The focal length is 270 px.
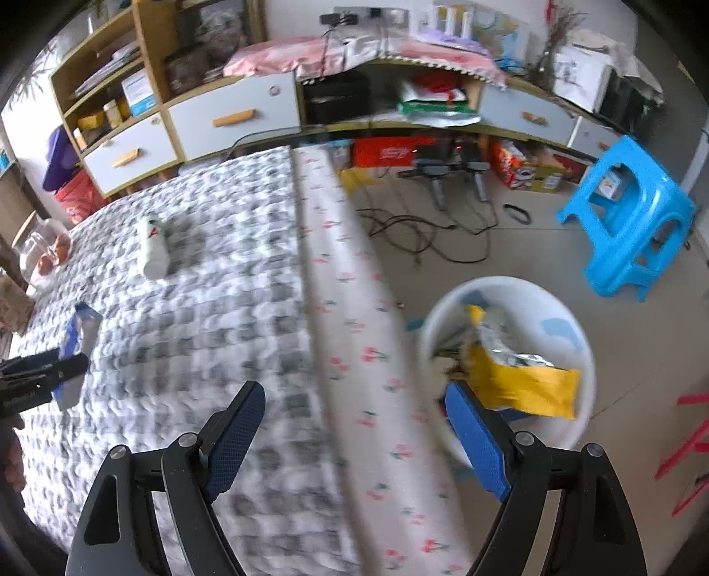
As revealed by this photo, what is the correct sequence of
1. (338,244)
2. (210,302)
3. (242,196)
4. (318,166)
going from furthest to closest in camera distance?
1. (318,166)
2. (242,196)
3. (338,244)
4. (210,302)

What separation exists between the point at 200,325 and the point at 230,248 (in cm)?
9.0

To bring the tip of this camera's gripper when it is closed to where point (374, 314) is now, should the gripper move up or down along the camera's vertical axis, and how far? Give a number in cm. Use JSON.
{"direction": "up", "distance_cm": 3.4}

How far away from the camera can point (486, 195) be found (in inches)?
30.02

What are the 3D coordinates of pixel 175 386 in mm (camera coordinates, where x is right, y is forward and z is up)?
(-153, 188, -63)

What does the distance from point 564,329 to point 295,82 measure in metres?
0.77

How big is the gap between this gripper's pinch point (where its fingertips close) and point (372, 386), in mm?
68

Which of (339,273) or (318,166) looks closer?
(339,273)

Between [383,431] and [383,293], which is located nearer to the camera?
[383,431]

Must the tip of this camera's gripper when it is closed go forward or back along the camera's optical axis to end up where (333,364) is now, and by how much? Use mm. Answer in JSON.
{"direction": "forward", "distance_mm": 76}

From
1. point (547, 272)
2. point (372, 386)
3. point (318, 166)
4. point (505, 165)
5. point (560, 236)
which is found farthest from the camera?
point (505, 165)

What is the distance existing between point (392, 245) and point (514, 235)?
1.299ft

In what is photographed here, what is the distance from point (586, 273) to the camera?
631mm

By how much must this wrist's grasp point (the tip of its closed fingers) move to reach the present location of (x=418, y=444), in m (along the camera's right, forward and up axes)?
(0.041, 0.039, -0.054)

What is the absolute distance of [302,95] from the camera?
0.56 meters

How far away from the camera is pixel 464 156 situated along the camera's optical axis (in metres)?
0.73

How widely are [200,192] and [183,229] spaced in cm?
7.7

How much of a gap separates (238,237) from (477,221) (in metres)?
0.70

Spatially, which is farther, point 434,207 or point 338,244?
point 434,207

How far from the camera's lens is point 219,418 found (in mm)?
79

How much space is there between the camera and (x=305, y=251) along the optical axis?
262 millimetres

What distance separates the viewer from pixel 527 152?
2.469 feet

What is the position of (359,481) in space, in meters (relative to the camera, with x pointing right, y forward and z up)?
(0.002, 0.161, -0.116)

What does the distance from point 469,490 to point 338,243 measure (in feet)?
1.59

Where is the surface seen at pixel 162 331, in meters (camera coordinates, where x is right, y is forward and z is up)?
(-0.186, 0.215, -0.019)

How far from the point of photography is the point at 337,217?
0.28m

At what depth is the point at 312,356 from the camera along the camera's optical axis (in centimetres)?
20.3
